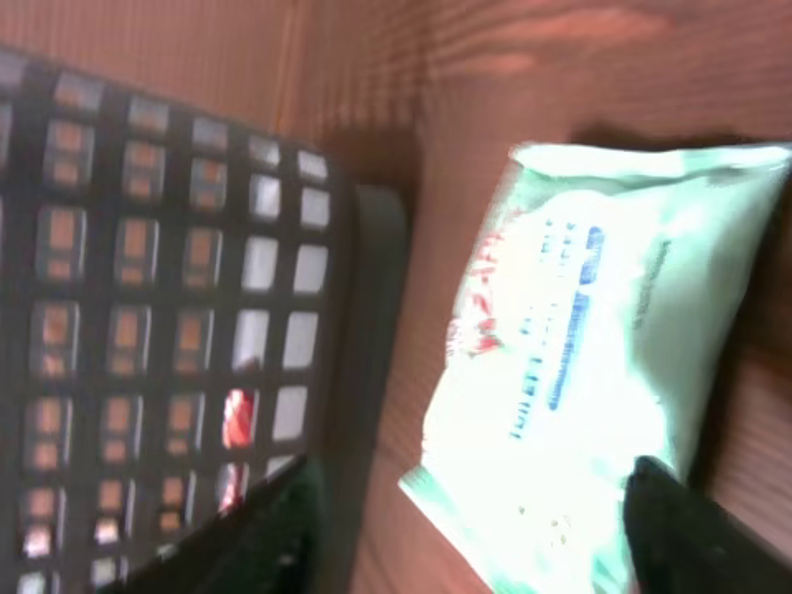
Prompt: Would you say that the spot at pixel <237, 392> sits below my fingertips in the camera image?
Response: no

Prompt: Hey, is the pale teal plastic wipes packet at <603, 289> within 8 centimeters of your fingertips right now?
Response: yes

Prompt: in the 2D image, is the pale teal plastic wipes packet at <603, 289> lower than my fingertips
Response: no

